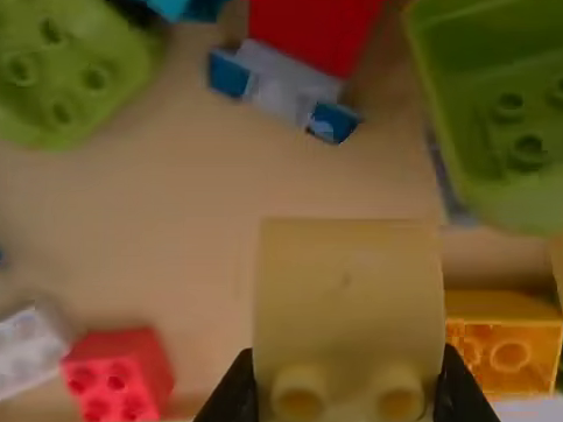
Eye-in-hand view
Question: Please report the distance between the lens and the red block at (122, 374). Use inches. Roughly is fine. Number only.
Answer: 7

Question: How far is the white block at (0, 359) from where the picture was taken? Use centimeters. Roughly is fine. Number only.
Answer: 20

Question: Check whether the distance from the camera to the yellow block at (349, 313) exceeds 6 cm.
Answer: yes

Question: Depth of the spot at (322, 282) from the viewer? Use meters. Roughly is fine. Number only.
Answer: 0.08

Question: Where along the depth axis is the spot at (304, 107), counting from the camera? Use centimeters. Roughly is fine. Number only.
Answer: 14

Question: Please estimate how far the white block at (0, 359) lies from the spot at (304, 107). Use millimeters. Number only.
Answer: 171

